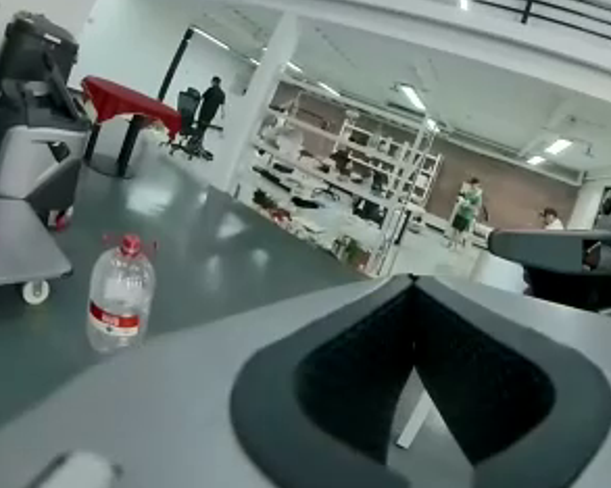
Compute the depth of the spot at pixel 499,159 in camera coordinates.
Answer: Close to 602.9cm.
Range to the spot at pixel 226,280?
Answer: Looks like 231.4cm.
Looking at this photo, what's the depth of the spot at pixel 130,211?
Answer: About 258.5cm from the camera.
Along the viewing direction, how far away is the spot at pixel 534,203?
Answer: It's about 591.4cm away.
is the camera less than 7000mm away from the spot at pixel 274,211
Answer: yes
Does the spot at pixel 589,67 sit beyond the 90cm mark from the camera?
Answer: yes
